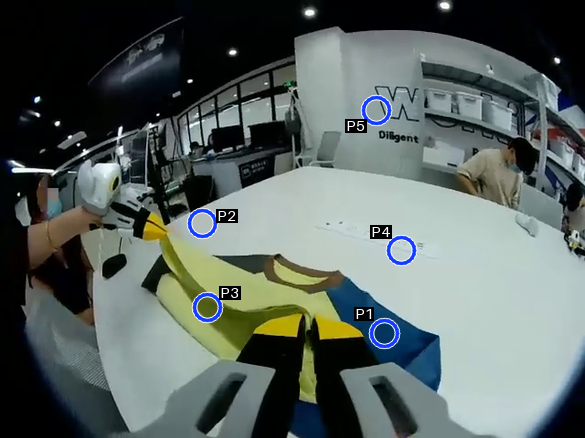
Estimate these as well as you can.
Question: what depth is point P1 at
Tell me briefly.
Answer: Point P1 sits about 20.7 cm away.

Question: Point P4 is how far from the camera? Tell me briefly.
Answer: Roughly 36.3 cm.

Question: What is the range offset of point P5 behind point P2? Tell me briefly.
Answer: Looks like 149.8 cm.

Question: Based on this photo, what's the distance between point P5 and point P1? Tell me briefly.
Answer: Best guess: 261.2 cm.

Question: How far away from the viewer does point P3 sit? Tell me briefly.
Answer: 22.6 cm or so.

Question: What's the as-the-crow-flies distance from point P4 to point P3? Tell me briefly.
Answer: Around 36.7 cm, point to point.

